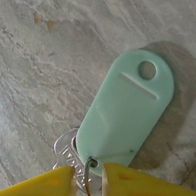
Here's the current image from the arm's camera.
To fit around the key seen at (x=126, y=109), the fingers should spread 2.2 centimeters.
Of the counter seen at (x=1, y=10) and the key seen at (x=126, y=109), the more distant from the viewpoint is the counter.
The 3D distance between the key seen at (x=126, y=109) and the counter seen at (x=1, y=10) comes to 7.1 centimeters.
